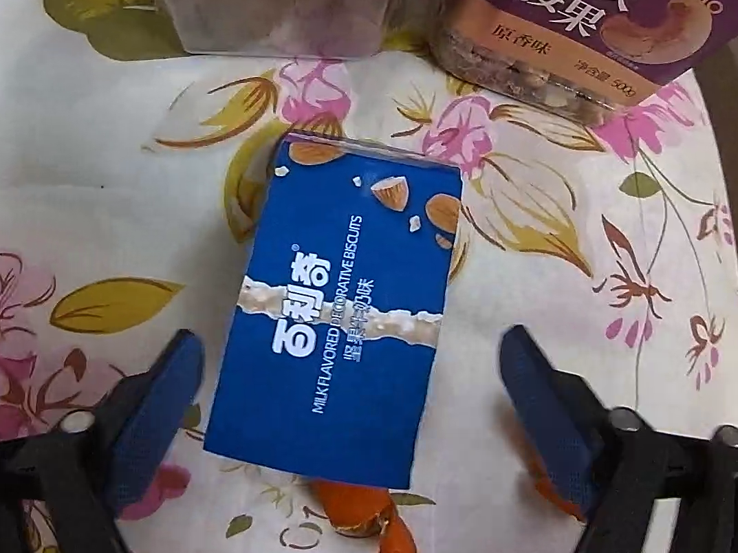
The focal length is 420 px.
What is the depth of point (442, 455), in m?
0.13
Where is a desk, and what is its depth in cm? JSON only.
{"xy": [15, 179], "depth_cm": 13.1}
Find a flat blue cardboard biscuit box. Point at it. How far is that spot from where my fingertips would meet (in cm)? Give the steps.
Where the fingertips would meet: pixel (351, 332), depth ≈ 13.1 cm
Flat blue cardboard biscuit box: pixel (339, 318), depth ≈ 10.7 cm
Ahead = object depth - fingertip depth = 10.7 - 13.1 = -2.4 cm
Right of the fingertips ≈ -0.3 cm
Down from the fingertips ≈ -1.0 cm
Distance = √(ahead² + right² + down²) = √((-2.4)² + (-0.3)² + (-1.0)²) = 2.6 cm
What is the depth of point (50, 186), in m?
0.13
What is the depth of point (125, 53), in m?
0.14
